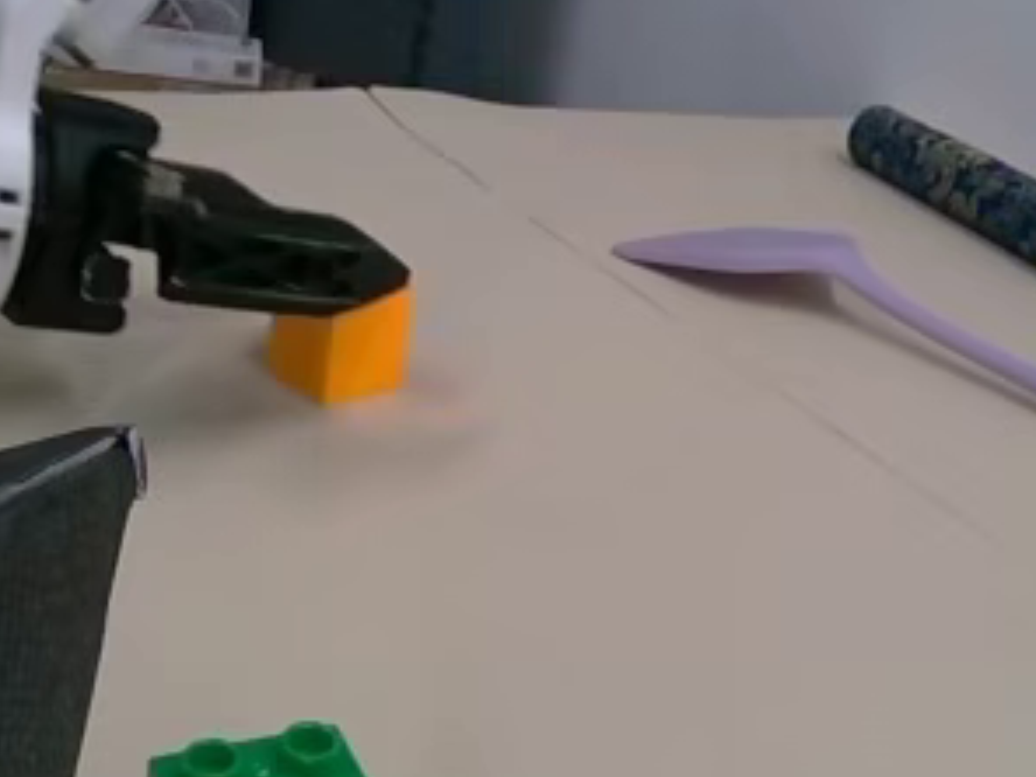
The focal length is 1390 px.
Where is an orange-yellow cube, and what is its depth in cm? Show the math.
Position in the image: (351, 355)
Edge pixels: (272, 368), (409, 337)
Size in pixels = √((409 − 272)² + (368 − 337)²) = 140 px
Physical size ≈ 4.3 cm
Distance = focal length × physical size / size in pixels = 1390 × 4.3 / 140 = 42.7 cm
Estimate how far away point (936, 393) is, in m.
0.52
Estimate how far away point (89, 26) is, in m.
0.36
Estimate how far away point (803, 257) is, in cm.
57.9
